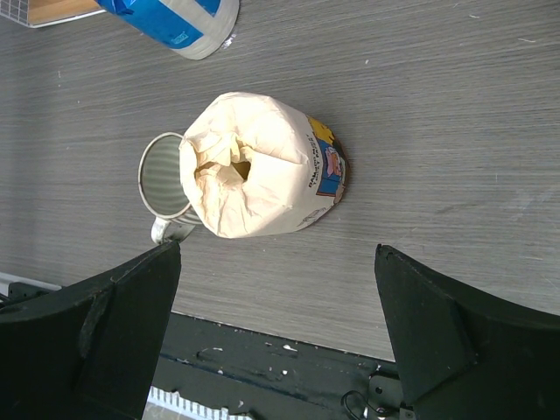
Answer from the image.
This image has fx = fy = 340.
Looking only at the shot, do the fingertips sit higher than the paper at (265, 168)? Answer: no
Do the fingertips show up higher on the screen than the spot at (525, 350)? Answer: yes
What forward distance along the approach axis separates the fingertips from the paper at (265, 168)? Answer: 98 millimeters
